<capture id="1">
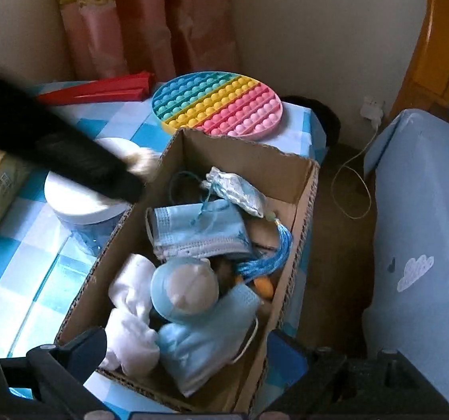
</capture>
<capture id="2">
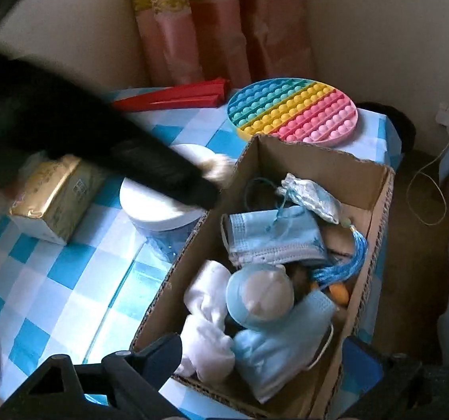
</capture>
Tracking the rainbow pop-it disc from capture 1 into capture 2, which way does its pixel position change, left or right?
Right.

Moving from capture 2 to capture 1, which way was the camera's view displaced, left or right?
Right.

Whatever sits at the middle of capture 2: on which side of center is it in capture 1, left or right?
Left.

